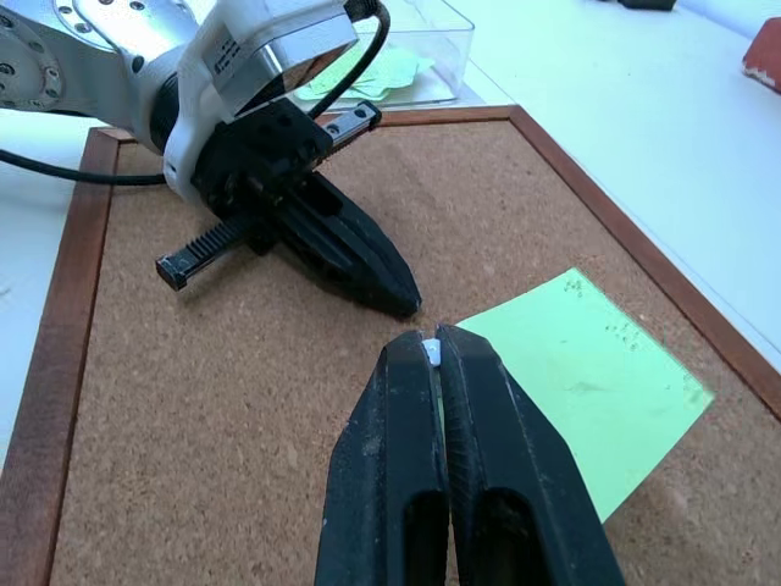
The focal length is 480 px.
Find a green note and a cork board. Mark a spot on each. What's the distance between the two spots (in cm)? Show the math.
Green note: pixel (622, 402), depth ≈ 17.4 cm
Cork board: pixel (212, 399), depth ≈ 17.0 cm
Offset in the image plane ≈ 14.8 cm
Depth offset = 17.4 - 17.0 = 0.4 cm
Straight-line distance = √(offset in the image plane² + depth offset²) = √(14.8² + 0.4²) = 14.8 cm
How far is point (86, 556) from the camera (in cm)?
13.3
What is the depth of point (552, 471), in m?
0.06
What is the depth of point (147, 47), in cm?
20.2
